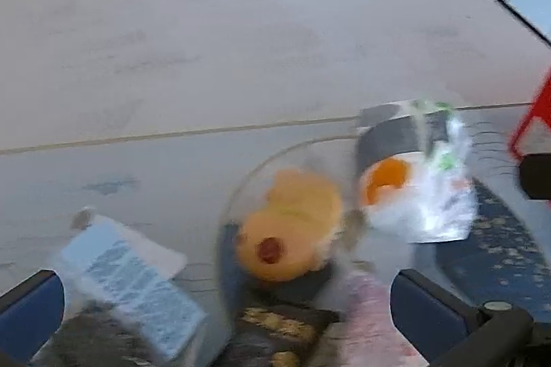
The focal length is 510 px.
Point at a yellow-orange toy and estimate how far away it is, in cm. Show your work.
Location: (284, 241)
Edge pixels: (252, 212), (332, 243)
Span in pixels = sqrt((332 - 252)**2 + (243 - 212)**2) = 86 px
Physical span ~ 4.6 cm
Distance = focal length * physical span / span in pixels = 510 * 4.6 / 86 = 27.3 cm
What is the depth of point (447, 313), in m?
0.10
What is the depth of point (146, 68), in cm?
41.5
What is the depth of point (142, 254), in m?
0.28
